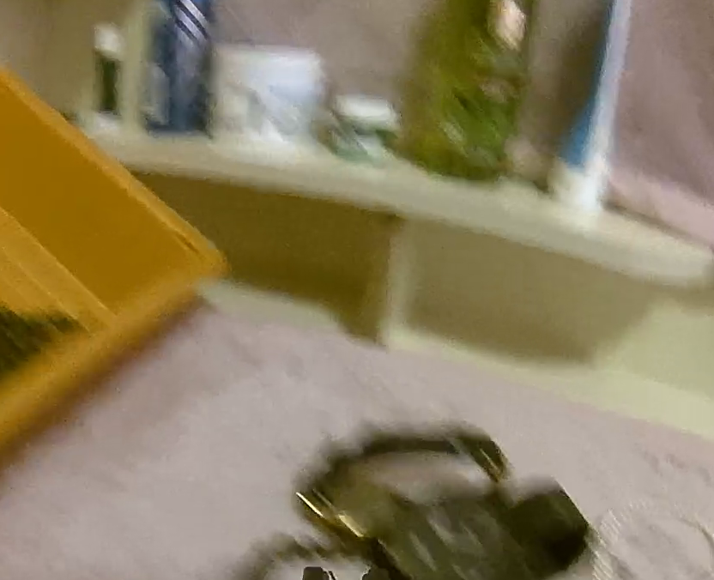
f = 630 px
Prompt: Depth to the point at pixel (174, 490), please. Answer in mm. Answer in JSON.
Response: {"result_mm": 235}

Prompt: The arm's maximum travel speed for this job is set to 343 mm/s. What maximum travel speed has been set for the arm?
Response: 343 mm/s

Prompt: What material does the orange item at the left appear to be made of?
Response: It appears to be made of plastic.

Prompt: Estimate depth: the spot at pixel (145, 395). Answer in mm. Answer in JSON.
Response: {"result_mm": 290}

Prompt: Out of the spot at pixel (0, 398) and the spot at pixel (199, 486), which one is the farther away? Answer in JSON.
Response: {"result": "spot at pixel (199, 486)"}

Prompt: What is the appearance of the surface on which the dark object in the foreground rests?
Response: It rests on a pale, pinkish surface in front of a cream-coloured shelf.

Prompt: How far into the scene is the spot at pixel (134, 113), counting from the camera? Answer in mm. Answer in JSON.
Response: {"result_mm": 417}

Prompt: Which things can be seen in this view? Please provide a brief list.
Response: Orange tray, dark strapped object, shelf, assorted containers

